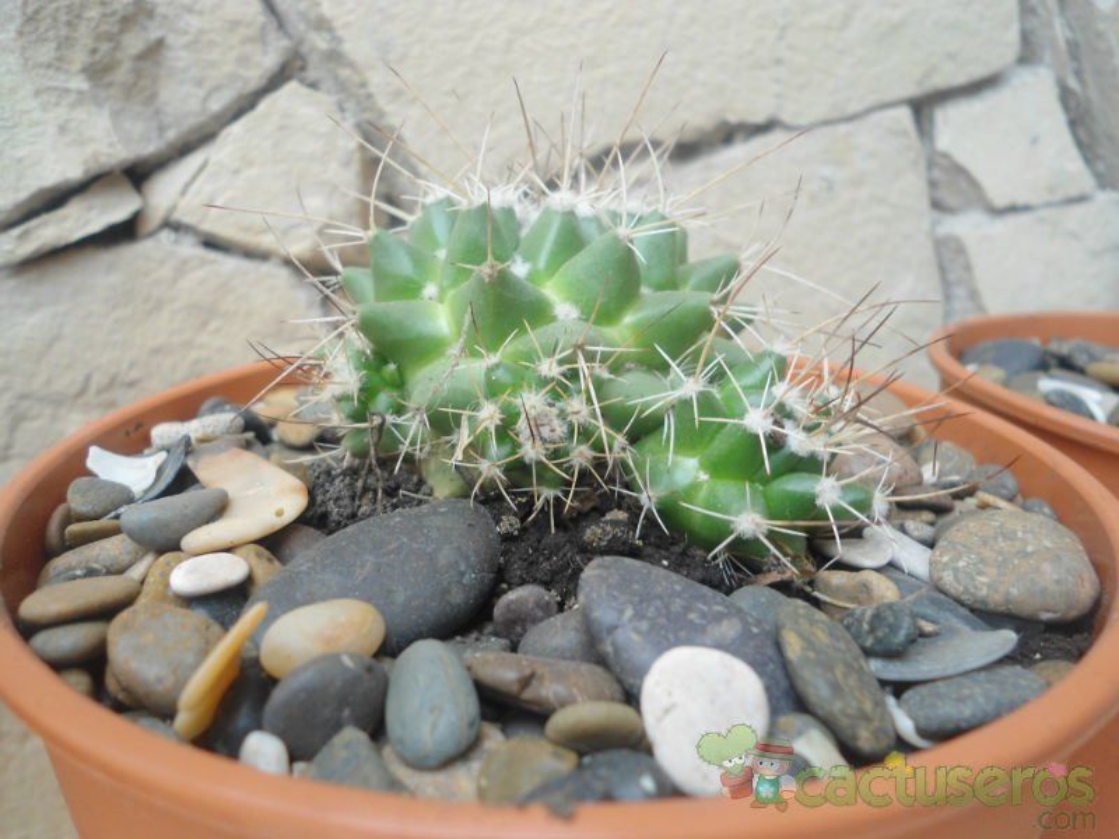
est. distance the brown pebble at (77, 600) to the white pebble at (698, 711):
81 mm
range to the round stone at (1016, 567):
163 mm
the round stone at (1016, 567)–the pebble at (400, 569) distance:
85 mm
depth at the brown pebble at (77, 600):
151 mm
Euclidean point (694, 628)–point (441, 485):
51 mm
the white pebble at (698, 711) depth:
133 mm
nearer of point (185, 635) and point (411, 273):
point (185, 635)
